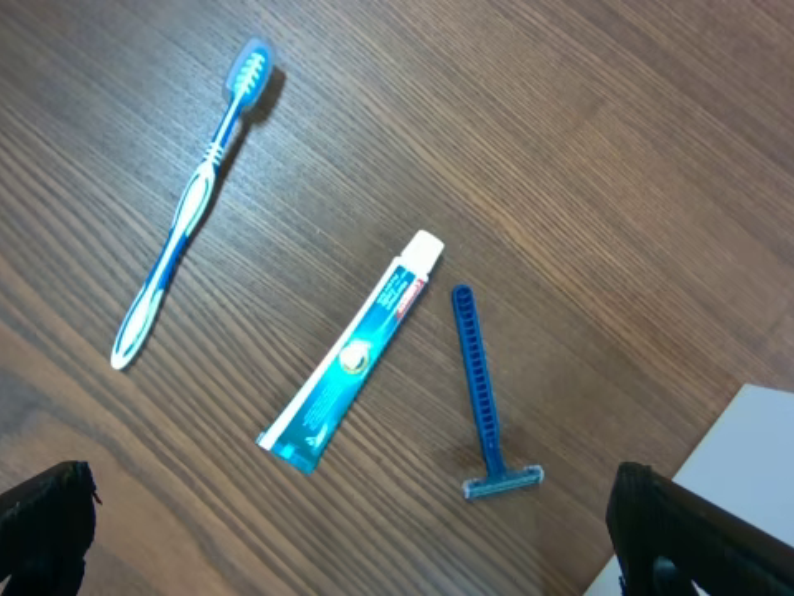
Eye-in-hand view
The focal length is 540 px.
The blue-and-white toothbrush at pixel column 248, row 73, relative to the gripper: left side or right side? left
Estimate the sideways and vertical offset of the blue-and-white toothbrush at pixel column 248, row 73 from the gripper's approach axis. 0.054 m left, 0.055 m up
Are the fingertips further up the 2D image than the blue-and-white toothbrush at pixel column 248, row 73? no
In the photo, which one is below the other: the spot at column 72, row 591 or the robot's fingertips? the spot at column 72, row 591
